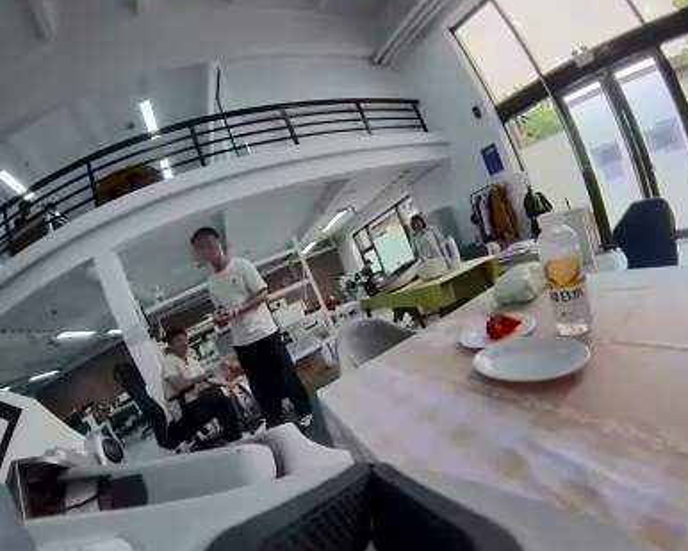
does the camera sit more than 1.5 metres from the spot at pixel 590,197
(yes/no) -> yes
Distance of the spot at pixel 528,141 from the lens? Answer in a sentence. -> Its depth is about 3.47 metres.
I want to know how far the spot at pixel 311,104 is from the camera. Answer in a sentence. -> The spot at pixel 311,104 sits about 3.79 metres away.
how far between the spot at pixel 622,259 and the spot at pixel 590,197
Tell me briefly. -> Roughly 1.06 metres.
